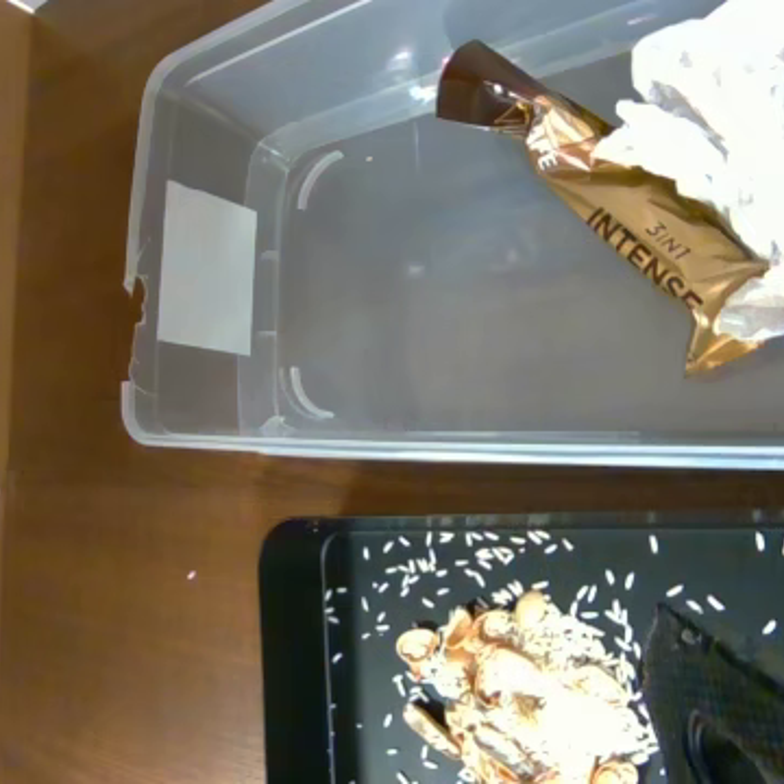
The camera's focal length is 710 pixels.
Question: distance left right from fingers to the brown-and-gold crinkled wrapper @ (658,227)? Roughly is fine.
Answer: 0.13 meters right

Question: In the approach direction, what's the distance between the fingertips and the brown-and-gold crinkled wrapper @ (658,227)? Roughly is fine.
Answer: about 0.19 meters

